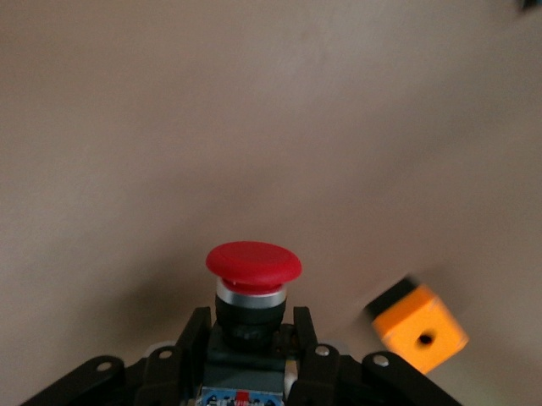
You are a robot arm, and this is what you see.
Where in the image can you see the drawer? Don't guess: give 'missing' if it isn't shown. missing
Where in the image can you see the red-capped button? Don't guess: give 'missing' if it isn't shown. column 254, row 266
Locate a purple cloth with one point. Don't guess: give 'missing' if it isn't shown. missing
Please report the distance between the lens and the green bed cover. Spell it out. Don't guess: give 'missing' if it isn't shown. missing
